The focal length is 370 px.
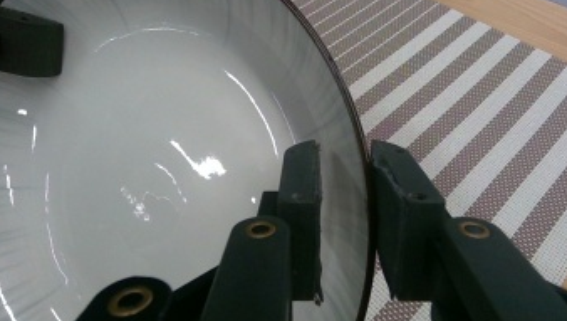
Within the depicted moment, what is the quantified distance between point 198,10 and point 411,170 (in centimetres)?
8.6

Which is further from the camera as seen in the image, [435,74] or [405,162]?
[435,74]

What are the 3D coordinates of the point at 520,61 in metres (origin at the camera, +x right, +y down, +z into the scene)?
(0.157, -0.066, 0.227)

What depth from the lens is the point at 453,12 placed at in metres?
0.264

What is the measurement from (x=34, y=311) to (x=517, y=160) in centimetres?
22.8

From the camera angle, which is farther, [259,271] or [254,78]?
[254,78]

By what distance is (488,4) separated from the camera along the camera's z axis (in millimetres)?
265

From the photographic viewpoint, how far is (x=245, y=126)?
13.0 centimetres

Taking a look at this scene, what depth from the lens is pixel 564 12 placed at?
0.824ft

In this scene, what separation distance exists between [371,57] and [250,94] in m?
0.146

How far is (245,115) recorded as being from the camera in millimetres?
129

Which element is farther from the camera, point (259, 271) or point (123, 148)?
point (123, 148)

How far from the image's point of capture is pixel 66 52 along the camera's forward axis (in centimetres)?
14.8

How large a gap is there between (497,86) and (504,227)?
0.098 meters

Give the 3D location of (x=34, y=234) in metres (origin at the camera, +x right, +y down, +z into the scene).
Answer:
(-0.101, 0.030, 0.157)

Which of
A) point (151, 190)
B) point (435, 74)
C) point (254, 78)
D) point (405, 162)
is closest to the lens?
point (405, 162)

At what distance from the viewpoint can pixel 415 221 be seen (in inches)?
2.75

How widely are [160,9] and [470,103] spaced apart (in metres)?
0.179

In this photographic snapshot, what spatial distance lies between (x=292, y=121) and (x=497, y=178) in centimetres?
12.8

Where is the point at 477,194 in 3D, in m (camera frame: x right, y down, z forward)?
(0.099, 0.017, 0.179)

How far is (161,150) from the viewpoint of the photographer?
0.483 feet

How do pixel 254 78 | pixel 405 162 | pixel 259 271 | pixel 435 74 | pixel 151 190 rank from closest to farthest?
pixel 259 271
pixel 405 162
pixel 254 78
pixel 151 190
pixel 435 74

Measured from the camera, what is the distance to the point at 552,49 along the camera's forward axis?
0.231 metres
